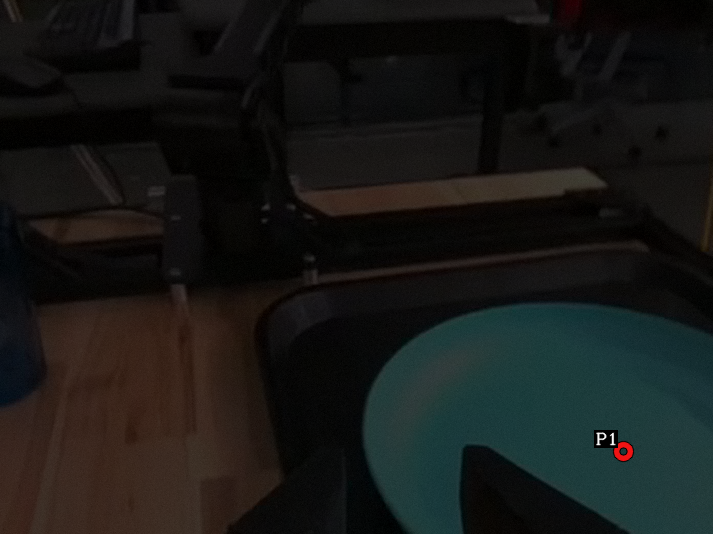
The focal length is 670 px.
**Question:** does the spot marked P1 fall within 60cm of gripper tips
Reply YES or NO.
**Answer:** YES

